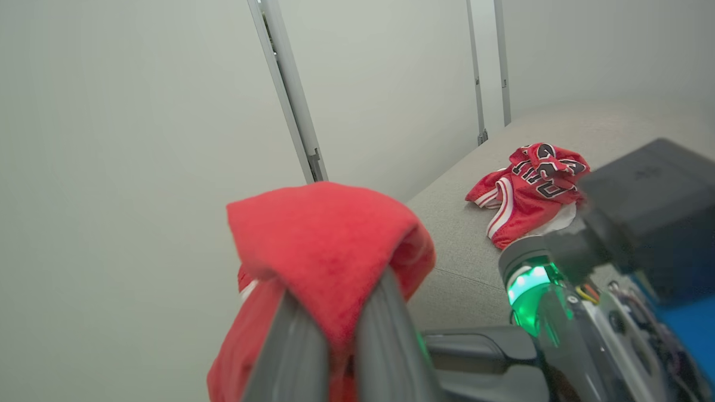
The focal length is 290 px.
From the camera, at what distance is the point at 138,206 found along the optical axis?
0.503 meters

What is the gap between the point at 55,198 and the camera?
0.420 metres

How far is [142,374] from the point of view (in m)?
0.538

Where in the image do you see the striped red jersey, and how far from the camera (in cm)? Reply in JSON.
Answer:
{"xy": [527, 192], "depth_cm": 44.7}

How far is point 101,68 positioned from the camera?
438 mm

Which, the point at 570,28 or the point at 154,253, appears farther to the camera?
the point at 570,28

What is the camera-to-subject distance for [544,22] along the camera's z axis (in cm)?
106.7

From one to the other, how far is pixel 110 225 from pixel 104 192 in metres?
0.056

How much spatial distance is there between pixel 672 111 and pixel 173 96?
1232 millimetres

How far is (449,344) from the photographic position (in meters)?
0.118

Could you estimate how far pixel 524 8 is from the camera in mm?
1090

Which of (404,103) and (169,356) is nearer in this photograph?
(169,356)

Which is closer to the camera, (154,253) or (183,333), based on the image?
(154,253)

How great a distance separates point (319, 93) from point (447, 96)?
698mm

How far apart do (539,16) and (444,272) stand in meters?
1.149

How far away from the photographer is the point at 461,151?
4.570ft

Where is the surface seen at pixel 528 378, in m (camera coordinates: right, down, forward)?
(0.060, 0.062, 0.104)

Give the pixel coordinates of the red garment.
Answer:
[319,231]

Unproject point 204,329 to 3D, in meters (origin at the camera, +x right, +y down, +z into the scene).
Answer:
(-0.325, 0.274, 0.618)
